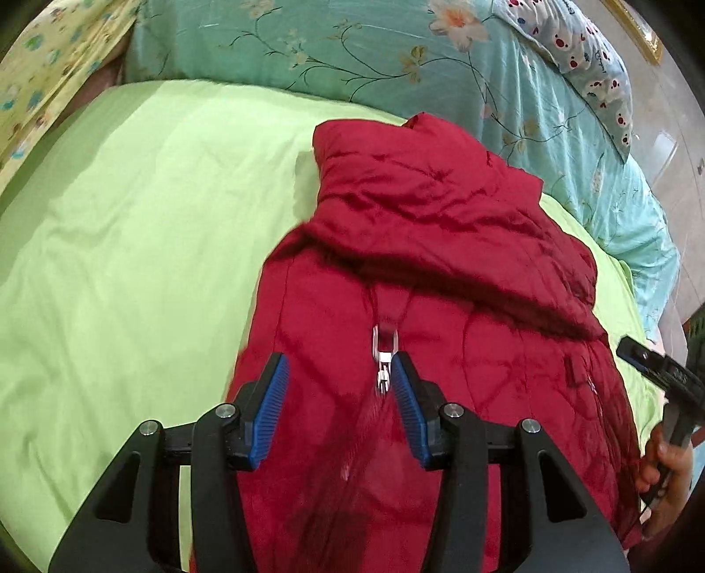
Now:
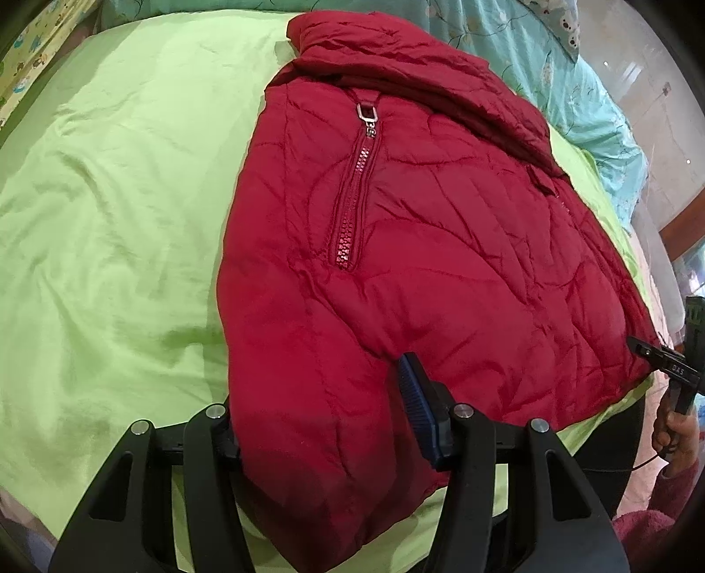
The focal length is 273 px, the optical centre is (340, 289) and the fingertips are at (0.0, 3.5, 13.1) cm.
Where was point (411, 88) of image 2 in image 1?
[453, 282]
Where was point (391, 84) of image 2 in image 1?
[427, 278]
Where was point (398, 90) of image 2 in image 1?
[436, 283]
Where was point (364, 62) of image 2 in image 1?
[395, 250]
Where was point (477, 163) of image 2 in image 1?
[509, 388]
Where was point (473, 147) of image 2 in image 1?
[510, 366]
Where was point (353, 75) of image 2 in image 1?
[379, 264]
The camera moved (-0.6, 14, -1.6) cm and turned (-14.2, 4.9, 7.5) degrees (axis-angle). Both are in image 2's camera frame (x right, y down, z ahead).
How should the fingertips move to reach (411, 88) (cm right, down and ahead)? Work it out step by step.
In image 1: (453, 282)
Lens distortion: too large to triangulate
Estimated depth ≈ 21.7 cm
Right of the camera ≈ 7.3 cm
Down from the camera ≈ -20.5 cm
From the fingertips = (right, down, depth) - fingertips = (7.3, -20.5, 21.7) - (0.0, 3.5, 13.1) = (7.3, -24.0, 8.6) cm
Would the fingertips close on that exact spot? no
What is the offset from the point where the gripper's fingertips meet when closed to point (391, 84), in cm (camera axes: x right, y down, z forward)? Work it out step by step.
In image 1: (427, 278)
Lens distortion: too large to triangulate
Estimated depth ≈ 21.3 cm
Right of the camera ≈ 5.1 cm
Down from the camera ≈ -20.4 cm
From the fingertips = (right, down, depth) - fingertips = (5.1, -20.4, 21.3) - (0.0, 3.5, 13.1) = (5.1, -23.9, 8.2) cm
Would the fingertips close on that exact spot? no
